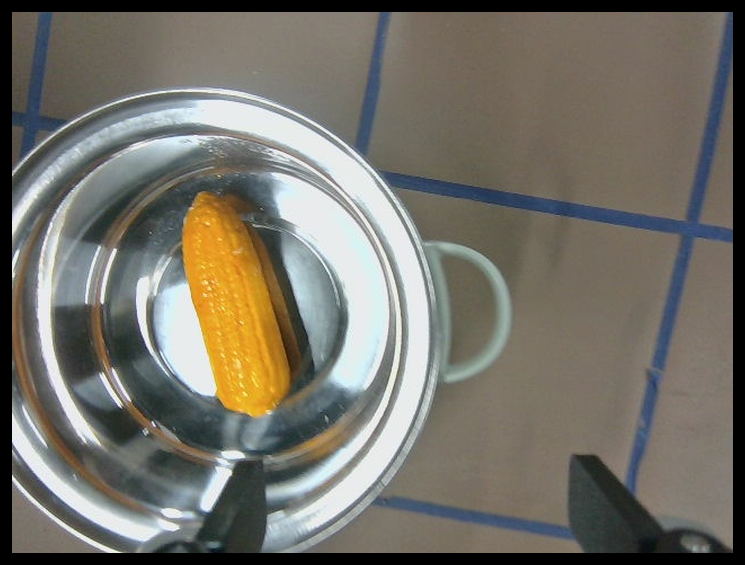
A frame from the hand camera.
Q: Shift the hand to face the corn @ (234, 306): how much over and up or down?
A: 94 mm left; 31 mm up
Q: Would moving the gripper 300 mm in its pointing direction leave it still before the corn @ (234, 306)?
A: no
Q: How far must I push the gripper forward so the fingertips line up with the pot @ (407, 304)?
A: 98 mm
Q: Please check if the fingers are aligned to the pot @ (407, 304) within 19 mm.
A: no
